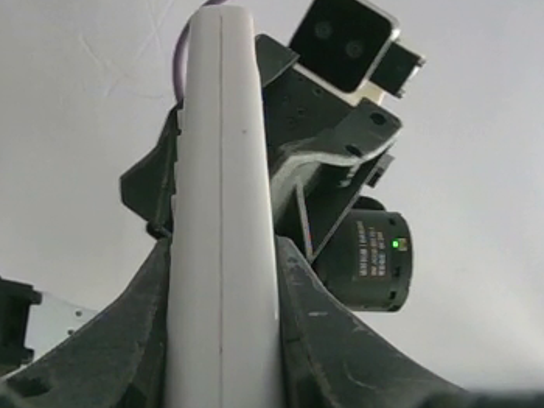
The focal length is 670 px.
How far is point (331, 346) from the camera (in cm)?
8.6
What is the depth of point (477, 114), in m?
0.835
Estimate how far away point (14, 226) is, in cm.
83.3
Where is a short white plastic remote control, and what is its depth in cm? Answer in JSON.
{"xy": [218, 128], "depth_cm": 12.7}
